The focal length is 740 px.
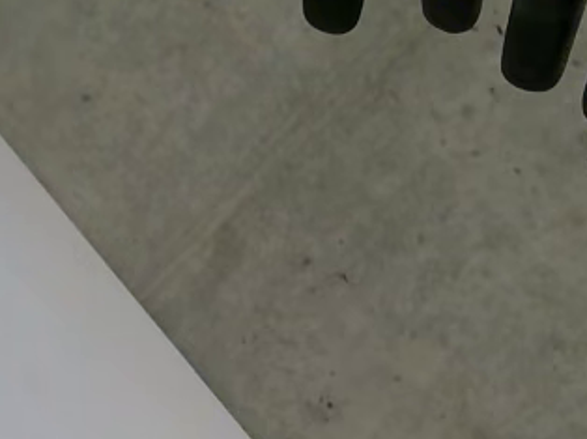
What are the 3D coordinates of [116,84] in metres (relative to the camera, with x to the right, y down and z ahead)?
(-0.188, -0.142, 0.804)

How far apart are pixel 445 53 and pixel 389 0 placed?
0.079m

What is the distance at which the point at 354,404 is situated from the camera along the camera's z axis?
2.151ft

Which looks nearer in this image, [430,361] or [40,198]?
[430,361]

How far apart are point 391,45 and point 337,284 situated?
0.232 meters

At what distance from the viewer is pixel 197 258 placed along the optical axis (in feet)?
2.409

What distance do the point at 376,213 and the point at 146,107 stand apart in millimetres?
275

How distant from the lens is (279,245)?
0.709m

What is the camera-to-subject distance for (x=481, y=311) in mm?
636

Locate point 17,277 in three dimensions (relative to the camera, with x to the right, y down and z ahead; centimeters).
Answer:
(-21.2, 4.5, 56.7)

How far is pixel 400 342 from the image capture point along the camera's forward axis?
25.72 inches

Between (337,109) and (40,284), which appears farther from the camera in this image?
(337,109)

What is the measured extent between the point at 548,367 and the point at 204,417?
0.973ft

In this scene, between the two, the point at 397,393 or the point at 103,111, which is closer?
the point at 397,393

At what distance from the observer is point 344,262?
68.5 cm

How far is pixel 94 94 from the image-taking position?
81.1cm

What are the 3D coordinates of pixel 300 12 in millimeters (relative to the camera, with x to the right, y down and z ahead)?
(7, -203, 749)

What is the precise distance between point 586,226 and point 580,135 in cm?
8.0

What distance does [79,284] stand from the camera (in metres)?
0.655

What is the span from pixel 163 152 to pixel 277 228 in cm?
15.2

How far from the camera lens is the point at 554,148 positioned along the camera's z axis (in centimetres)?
64.4
